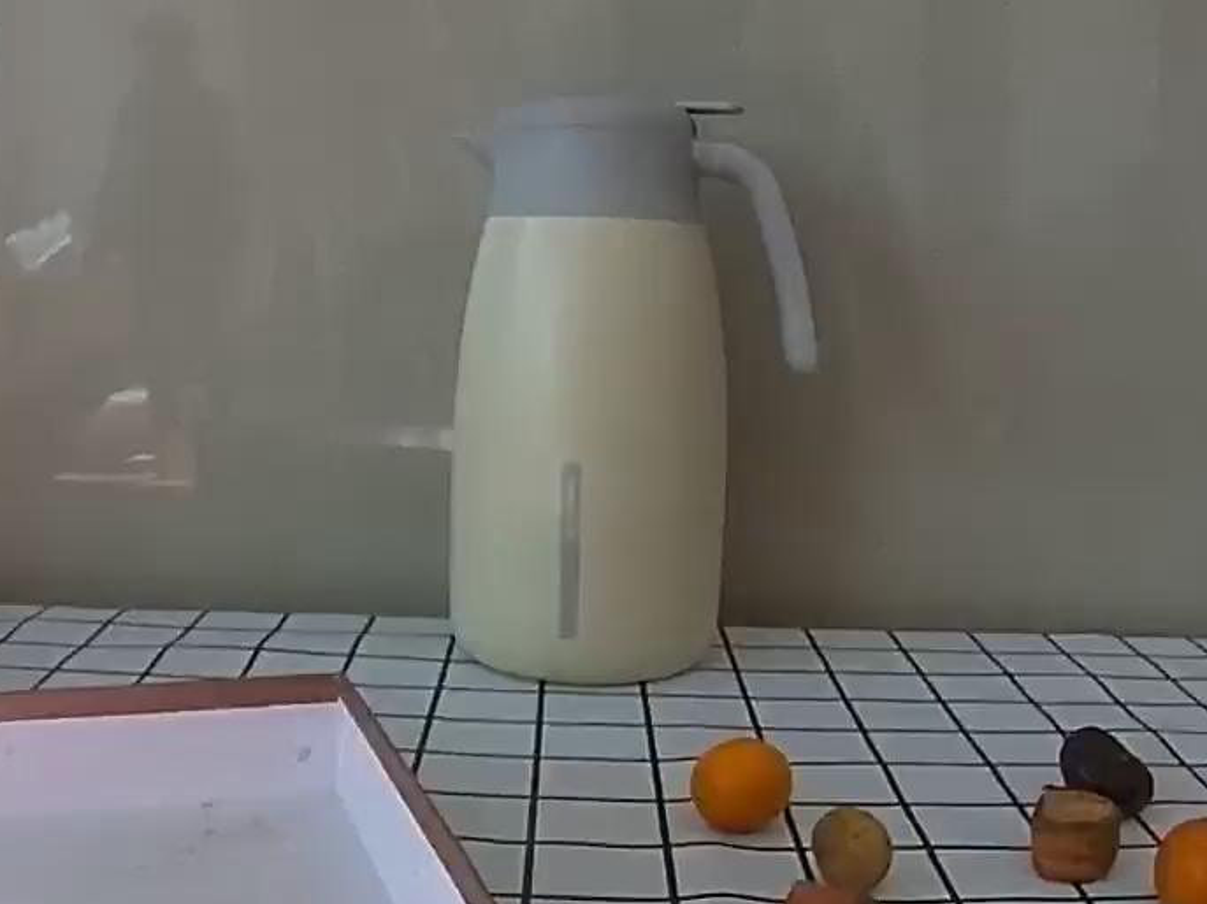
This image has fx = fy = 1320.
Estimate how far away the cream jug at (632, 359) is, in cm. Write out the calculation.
True span: about 27.5 cm
Opposite edges: (593, 685), (664, 103)
Span in pixels = sqrt((664 - 593)^2 + (685 - 103)^2) = 586 px
Distance from the camera = focal length * true span / span in pixels = 1320 * 27.5 / 586 = 61.9 cm
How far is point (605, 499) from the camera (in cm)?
59.4
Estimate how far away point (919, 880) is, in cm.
42.8
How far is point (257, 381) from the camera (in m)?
0.737
